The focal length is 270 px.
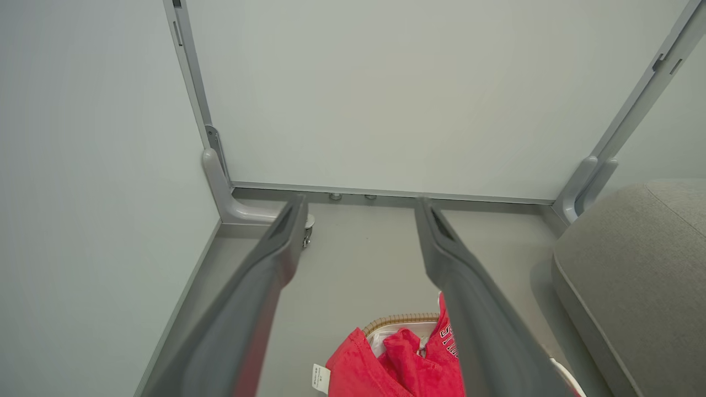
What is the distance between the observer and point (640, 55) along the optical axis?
0.535 metres

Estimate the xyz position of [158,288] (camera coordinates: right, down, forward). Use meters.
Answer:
(-0.293, 0.149, 0.390)

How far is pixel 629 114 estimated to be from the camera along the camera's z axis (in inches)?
24.66

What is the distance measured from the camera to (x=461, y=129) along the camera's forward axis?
632 mm

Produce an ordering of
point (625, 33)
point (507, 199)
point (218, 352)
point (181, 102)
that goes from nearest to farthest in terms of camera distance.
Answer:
point (218, 352) < point (181, 102) < point (625, 33) < point (507, 199)

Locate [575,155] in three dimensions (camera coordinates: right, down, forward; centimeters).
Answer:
(58.1, -9.0, 69.1)

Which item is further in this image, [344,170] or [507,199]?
[507,199]

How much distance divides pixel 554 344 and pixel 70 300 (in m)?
0.779

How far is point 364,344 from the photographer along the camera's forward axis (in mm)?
342

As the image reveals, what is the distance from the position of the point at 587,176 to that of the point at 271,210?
84.0cm

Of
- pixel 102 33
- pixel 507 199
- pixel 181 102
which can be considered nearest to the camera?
pixel 102 33

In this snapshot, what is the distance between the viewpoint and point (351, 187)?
0.731m

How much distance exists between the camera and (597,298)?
455 mm

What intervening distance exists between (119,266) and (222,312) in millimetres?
362

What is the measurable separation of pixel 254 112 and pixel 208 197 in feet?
0.675

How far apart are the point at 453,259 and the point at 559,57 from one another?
670 mm

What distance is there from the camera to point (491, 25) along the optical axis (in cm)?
49.6

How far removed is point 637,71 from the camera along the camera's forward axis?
0.557 meters

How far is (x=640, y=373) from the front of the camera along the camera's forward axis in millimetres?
371

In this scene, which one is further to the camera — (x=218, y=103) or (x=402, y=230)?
(x=402, y=230)

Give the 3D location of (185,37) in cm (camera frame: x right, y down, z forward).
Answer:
(-30.9, -27.7, 47.7)

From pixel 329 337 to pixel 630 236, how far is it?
1.788ft

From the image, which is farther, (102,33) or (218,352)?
(102,33)
